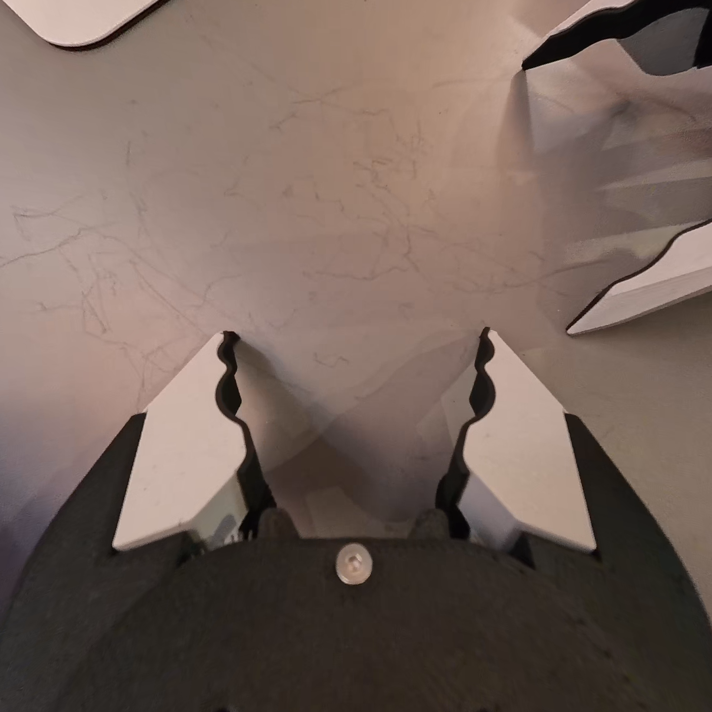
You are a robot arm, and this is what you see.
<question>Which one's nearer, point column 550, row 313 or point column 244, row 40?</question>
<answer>point column 550, row 313</answer>
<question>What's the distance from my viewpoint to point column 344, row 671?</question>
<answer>around 39 mm</answer>
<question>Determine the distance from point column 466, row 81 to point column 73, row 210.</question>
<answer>around 231 mm</answer>
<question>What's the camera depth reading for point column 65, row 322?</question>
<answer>around 149 mm</answer>
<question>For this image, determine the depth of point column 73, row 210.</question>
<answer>around 160 mm</answer>
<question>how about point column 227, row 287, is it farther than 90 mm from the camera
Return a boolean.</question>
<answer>true</answer>
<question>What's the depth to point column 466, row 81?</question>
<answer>around 174 mm</answer>
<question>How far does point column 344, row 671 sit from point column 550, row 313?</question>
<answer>around 161 mm</answer>
